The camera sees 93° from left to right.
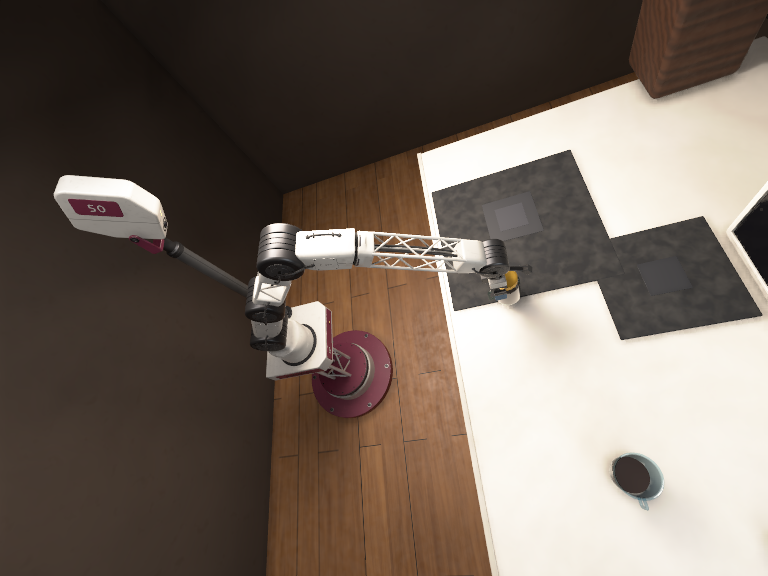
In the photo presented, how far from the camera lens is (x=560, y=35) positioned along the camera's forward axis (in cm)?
231.6

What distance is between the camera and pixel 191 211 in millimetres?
2211

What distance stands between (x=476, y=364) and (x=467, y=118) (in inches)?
85.80

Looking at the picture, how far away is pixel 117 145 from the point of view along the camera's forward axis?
183.3cm

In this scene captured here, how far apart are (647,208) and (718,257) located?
27.1cm

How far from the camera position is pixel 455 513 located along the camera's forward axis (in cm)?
189.7

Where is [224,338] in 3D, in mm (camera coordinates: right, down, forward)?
(-965, 305, 2224)

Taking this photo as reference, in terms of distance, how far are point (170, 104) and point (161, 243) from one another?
1.501 metres

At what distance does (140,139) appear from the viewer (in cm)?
197.7

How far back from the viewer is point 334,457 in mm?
2231

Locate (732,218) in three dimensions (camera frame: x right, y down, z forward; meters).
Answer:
(1.163, -0.232, 1.228)

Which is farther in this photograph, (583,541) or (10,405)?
(10,405)

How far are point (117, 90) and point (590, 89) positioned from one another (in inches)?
118.05

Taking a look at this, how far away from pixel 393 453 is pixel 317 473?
0.499 meters

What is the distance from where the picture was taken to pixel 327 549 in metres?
2.039

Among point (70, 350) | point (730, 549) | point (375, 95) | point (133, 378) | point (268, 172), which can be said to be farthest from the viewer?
point (268, 172)

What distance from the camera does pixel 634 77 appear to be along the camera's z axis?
256.8cm

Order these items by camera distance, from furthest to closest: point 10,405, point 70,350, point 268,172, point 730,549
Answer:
1. point 268,172
2. point 70,350
3. point 10,405
4. point 730,549

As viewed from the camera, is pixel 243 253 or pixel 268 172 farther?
pixel 268 172

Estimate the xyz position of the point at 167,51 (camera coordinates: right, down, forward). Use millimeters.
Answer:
(-1293, -1412, 2196)

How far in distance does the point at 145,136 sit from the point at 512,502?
2425 mm

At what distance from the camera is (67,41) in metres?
1.710

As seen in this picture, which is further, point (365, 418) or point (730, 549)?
point (365, 418)
